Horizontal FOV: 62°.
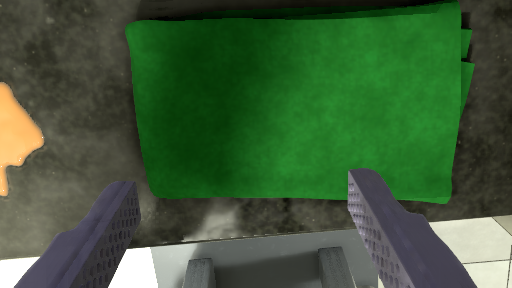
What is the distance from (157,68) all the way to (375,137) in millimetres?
137

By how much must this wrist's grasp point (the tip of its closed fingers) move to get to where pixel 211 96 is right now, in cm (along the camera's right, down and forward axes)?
(-2.2, -4.8, 8.9)

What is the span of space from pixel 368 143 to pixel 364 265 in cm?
80.9

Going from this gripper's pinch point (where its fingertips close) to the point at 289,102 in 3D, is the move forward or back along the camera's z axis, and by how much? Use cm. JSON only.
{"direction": "forward", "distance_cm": 9.1}

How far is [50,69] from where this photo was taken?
10.69 inches

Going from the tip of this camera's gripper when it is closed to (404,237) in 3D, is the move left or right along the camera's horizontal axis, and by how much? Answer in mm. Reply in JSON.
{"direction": "right", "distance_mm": 45}

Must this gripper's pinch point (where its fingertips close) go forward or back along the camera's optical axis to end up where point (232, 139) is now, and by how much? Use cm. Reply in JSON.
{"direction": "forward", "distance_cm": 9.8}

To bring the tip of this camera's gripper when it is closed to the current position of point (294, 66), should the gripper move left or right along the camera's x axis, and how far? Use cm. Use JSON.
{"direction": "right", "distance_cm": 2.7}

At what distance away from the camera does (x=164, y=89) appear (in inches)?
9.82

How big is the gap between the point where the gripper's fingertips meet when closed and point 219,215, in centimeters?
14.4

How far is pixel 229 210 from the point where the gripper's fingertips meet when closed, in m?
0.141

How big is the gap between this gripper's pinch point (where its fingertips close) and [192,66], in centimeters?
10.7

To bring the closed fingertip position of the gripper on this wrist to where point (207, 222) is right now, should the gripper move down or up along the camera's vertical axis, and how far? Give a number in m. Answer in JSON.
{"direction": "down", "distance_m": 0.037}

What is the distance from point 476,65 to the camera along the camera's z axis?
10.75 inches

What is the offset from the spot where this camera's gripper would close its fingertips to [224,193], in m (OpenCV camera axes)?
(-0.015, 0.012, 0.103)

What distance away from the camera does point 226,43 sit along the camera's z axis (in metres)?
0.246

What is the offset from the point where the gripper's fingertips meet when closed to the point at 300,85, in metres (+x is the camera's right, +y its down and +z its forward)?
(0.031, -0.054, 0.087)

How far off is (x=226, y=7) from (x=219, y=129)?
0.242 ft

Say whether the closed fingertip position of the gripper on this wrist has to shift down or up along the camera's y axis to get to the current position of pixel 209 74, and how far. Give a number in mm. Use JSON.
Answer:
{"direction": "up", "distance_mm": 60}

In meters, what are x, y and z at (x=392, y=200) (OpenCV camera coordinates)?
(0.044, 0.018, 0.138)
